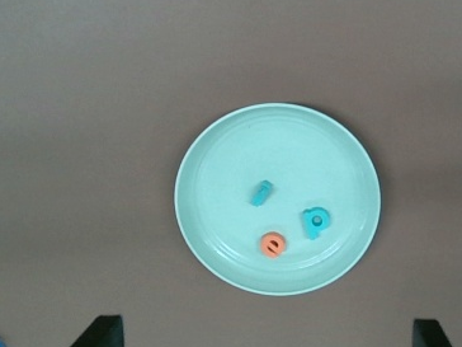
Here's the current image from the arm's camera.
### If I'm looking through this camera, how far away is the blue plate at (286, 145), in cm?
Roughly 48.1 centimetres from the viewpoint.

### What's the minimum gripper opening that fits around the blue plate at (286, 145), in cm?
19.8 centimetres

